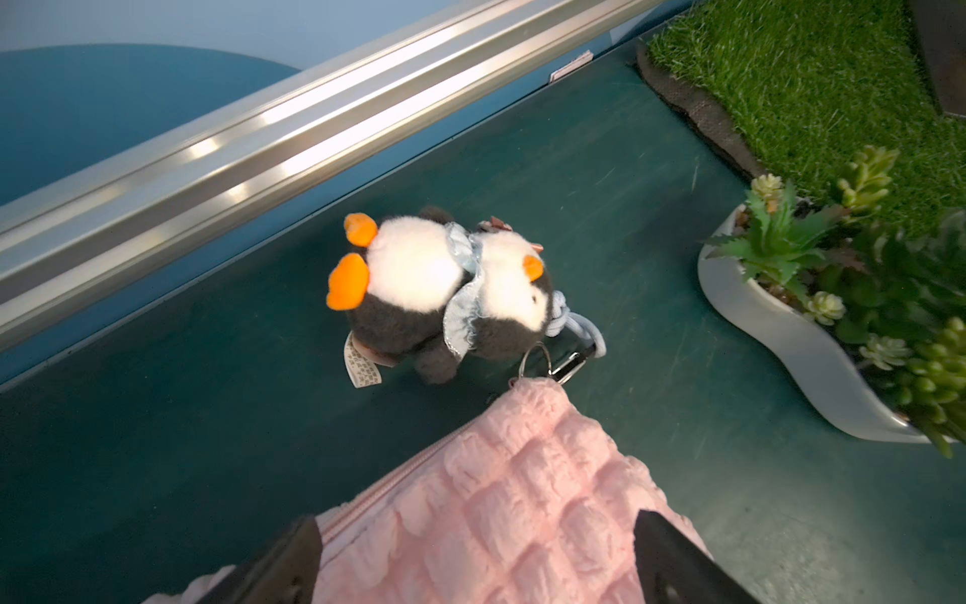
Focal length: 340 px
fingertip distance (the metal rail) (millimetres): 202
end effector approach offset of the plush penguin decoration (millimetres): 86
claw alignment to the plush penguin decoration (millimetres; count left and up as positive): [+27, +22]
